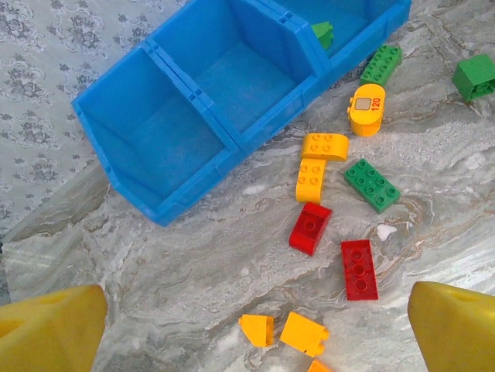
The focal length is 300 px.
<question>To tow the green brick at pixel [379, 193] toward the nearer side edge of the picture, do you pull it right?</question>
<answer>Yes</answer>
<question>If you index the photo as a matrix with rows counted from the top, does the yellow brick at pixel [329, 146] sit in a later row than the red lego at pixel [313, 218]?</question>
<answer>No</answer>
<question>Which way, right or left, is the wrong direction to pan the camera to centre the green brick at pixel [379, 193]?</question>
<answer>Left</answer>
